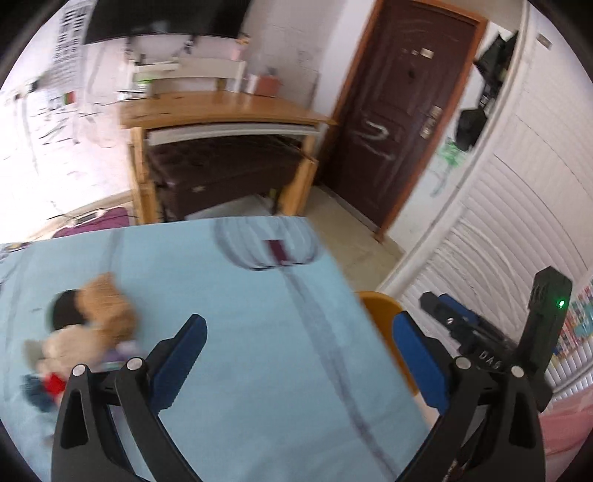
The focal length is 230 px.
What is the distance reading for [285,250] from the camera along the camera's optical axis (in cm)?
28.5

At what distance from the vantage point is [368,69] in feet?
4.236

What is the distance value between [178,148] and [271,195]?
2.523 feet

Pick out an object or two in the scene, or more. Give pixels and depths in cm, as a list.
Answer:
- worktop (241, 315): 20.7 cm

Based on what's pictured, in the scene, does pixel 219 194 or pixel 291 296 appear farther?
pixel 219 194

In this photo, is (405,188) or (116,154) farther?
(405,188)

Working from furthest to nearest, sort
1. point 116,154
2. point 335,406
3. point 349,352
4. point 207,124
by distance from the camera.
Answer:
point 116,154 → point 207,124 → point 349,352 → point 335,406

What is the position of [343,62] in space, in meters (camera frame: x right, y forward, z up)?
(0.369, 1.345, 1.541)

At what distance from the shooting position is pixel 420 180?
4.422 ft

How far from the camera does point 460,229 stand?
45.4 cm

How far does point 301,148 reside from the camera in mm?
1351

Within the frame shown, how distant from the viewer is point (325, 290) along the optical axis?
0.259m

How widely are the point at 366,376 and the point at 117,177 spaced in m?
1.631

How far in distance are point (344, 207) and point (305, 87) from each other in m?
1.136

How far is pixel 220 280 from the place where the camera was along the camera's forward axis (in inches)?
8.91

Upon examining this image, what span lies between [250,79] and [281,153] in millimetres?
612

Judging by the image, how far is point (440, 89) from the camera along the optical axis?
1.003m

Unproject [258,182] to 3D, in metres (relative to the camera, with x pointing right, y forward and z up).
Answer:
(-0.212, 1.185, 0.382)
